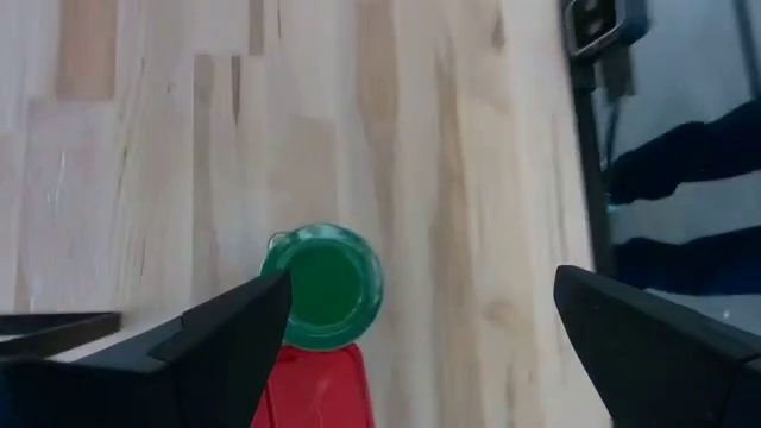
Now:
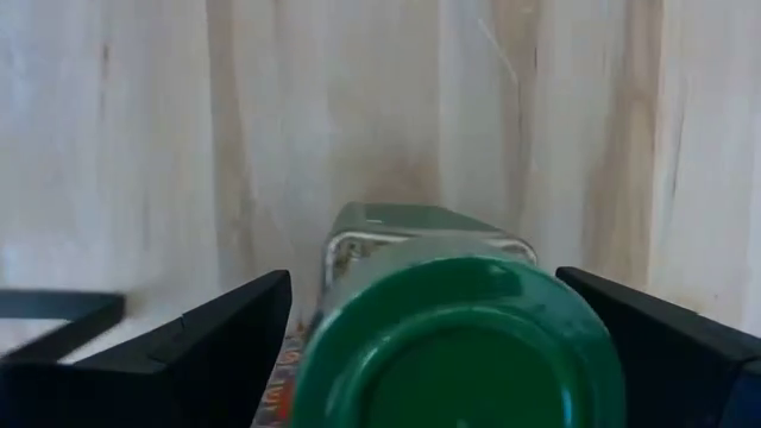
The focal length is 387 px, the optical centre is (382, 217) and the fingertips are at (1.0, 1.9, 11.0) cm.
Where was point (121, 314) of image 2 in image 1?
[119, 326]
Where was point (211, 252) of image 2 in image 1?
[187, 281]
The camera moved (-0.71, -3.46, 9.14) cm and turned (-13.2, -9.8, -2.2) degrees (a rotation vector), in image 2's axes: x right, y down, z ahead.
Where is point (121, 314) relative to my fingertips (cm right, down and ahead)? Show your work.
In image 1: (119, 326)
Lens distortion: small
Corrected for the turn = (119, 326) rotated by (13.2, 9.8, 2.2) degrees = (211, 221)
Shift in y = 221 - 314 = -93 px
Pixels from centre = 221 - 217 = 4 px
Depth = (focal length · move down - pixels from centre · move ahead) / shift = (387 · (-3.46) - 4 · 9.14) / (-93) = (-1339.02 - 36.56) / (-93) = -1375.58 / (-93) = 14.8 cm
Right of the camera = (x - centre x) · depth / focal length = (121 - 382) · 14.8 / 387 = -10.0 cm
Down from the camera = (y - centre y) · depth / focal length = (314 - 217) · 14.8 / 387 = 3.7 cm
Offset = (right, down, depth) - fingertips = (-10.0, 3.7, 14.8) - (1.0, 1.9, 11.0) = (-11.0, 1.8, 3.8) cm
Between the fingers? no
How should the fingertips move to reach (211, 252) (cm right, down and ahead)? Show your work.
In image 1: (187, 281)
Lens distortion: small
Corrected for the turn = (187, 281) rotated by (13.2, 9.8, 2.2) degrees = (265, 184)
Shift in y = 184 - 252 = -68 px
Pixels from centre = 184 - 217 = -33 px
Depth = (focal length · move down - pixels from centre · move ahead) / shift = (387 · (-3.46) - (-33) · 9.14) / (-68) = (-1339.02 - (-301.62)) / (-68) = -1037.4 / (-68) = 15.3 cm
Right of the camera = (x - centre x) · depth / focal length = (211 - 382) · 15.3 / 387 = -6.8 cm
Down from the camera = (y - centre y) · depth / focal length = (252 - 217) · 15.3 / 387 = 1.4 cm
Offset = (right, down, depth) - fingertips = (-6.8, 1.4, 15.3) - (1.0, 1.9, 11.0) = (-7.8, -0.5, 4.3) cm
Between the fingers? no
